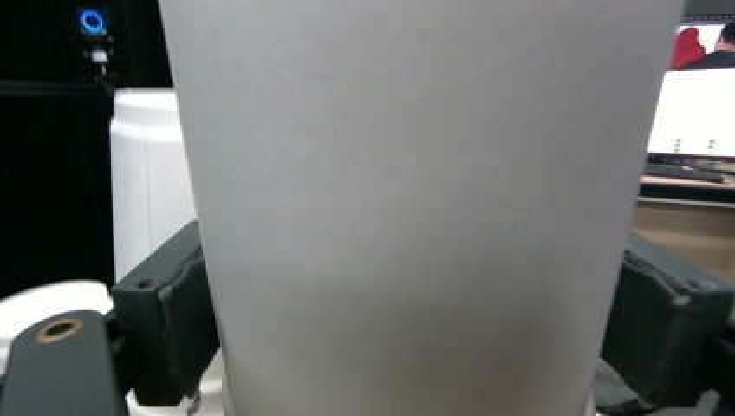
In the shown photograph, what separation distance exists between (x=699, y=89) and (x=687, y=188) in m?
0.758

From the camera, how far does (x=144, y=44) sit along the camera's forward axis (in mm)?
1263

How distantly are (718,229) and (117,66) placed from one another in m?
2.151

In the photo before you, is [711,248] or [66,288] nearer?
[66,288]

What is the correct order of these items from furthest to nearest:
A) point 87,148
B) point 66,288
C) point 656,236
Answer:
point 656,236 → point 87,148 → point 66,288

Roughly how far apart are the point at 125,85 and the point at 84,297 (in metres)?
1.286

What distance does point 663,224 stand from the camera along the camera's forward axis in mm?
1381

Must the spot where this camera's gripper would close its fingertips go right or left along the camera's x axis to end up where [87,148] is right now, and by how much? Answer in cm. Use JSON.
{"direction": "left", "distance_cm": 92.3}

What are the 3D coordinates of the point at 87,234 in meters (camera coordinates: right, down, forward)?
(-0.944, 0.093, 1.266)

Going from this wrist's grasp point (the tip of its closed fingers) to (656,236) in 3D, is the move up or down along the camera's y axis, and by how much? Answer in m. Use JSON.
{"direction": "down", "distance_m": 0.102}

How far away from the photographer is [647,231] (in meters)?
1.404

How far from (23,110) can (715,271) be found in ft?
7.643

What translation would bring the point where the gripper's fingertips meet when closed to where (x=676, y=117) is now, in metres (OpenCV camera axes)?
(1.266, -0.379, 1.421)

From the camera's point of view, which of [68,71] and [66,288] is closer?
[66,288]

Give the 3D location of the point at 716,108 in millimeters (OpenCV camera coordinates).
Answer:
(1372, -389, 1466)

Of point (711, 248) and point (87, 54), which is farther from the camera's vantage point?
point (711, 248)

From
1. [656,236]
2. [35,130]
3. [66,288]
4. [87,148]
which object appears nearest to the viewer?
[66,288]

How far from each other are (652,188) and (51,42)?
1806 mm

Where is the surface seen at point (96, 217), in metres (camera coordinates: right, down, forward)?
(-0.927, 0.034, 1.283)

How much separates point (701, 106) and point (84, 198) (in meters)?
2.316

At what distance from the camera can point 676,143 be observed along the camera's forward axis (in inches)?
61.19

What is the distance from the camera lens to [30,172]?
1095mm

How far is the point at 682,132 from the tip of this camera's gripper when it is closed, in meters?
1.948

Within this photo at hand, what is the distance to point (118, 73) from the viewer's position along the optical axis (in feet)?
4.060

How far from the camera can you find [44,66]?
3.624ft

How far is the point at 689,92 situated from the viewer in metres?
1.498

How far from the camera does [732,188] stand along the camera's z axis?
0.983 metres
